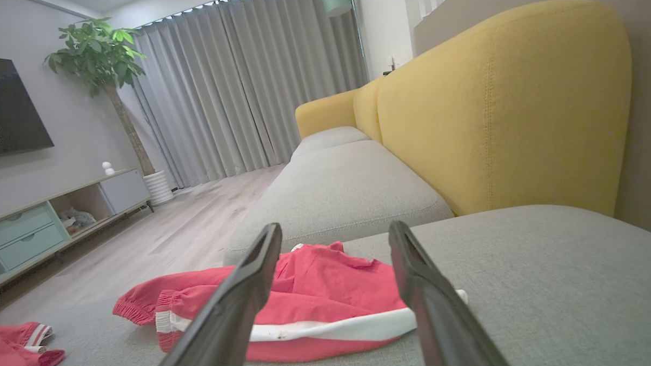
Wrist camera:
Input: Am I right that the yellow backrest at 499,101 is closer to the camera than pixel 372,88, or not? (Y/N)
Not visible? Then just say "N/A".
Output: Y
